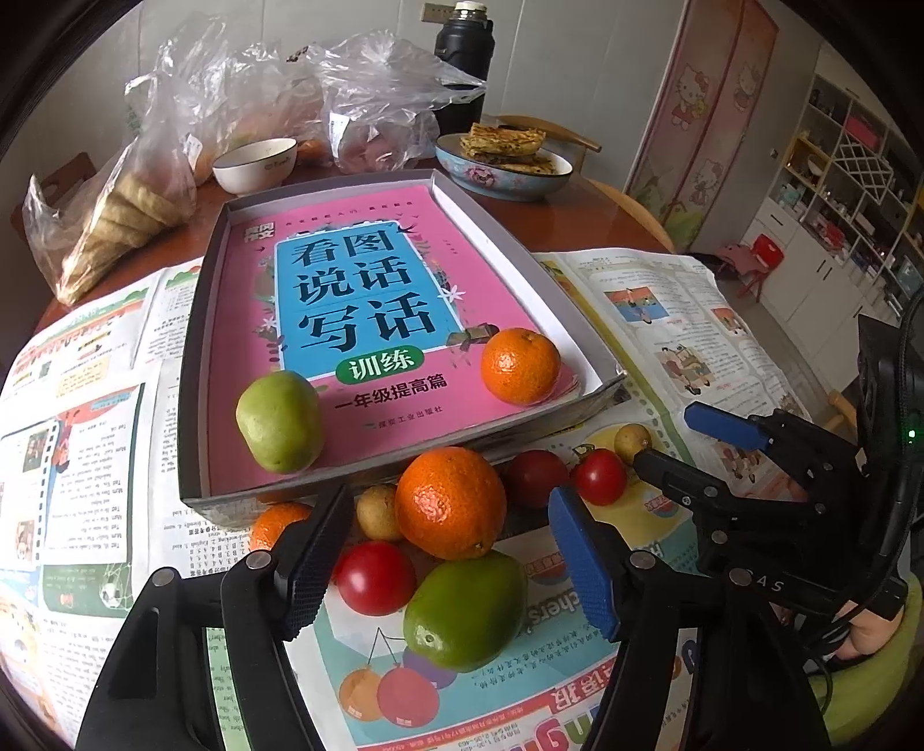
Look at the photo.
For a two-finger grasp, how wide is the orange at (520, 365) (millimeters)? 40 millimeters
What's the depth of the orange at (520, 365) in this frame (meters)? 0.171 meters
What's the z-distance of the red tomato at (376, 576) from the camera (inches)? 4.7 inches
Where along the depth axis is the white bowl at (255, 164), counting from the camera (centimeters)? 29.3 centimeters
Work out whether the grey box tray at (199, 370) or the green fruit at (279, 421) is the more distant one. The grey box tray
